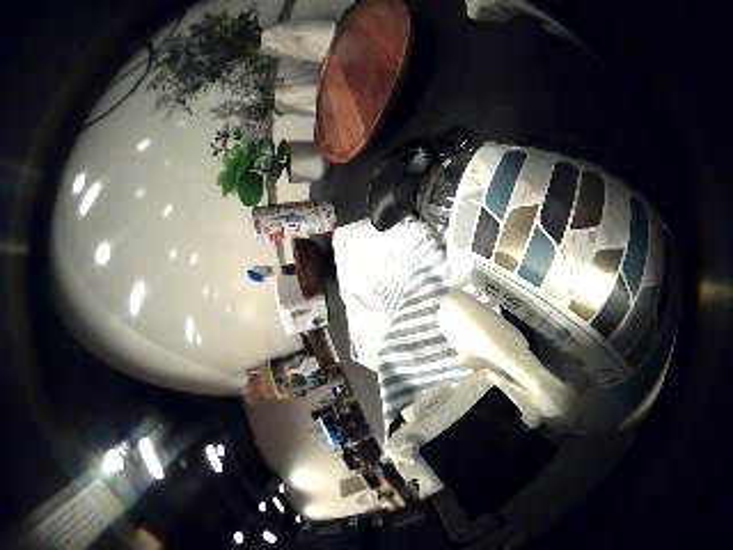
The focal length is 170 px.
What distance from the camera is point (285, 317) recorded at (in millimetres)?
609

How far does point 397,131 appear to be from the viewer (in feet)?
0.524

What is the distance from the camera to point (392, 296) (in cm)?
22.1

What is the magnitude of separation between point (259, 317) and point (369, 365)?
117.5 centimetres

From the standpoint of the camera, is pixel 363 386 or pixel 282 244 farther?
pixel 282 244

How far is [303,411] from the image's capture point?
13.797 feet

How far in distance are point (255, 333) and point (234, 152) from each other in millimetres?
1540

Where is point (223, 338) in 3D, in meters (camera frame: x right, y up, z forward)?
(-1.233, -0.578, 1.184)

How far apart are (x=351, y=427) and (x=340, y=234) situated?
5.249 meters

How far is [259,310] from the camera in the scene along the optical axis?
1117mm

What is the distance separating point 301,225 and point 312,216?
1.25 inches

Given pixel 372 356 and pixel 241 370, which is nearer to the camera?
pixel 372 356

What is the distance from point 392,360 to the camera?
127mm

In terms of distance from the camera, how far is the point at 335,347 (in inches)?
30.54

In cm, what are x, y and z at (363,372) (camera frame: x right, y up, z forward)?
(-0.4, -29.3, 46.1)

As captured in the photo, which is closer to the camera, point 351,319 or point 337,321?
point 351,319

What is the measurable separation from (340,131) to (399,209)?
17.8 cm

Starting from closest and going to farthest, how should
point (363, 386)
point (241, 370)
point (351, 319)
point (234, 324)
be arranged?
point (351, 319) → point (363, 386) → point (234, 324) → point (241, 370)

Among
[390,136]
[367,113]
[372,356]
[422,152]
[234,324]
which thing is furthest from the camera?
[234,324]

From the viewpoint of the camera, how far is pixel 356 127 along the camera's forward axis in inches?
6.28

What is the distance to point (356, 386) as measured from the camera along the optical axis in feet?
1.935

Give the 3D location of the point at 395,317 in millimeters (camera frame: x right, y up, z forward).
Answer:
(26, -39, 146)

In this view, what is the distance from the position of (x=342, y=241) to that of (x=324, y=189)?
207 millimetres
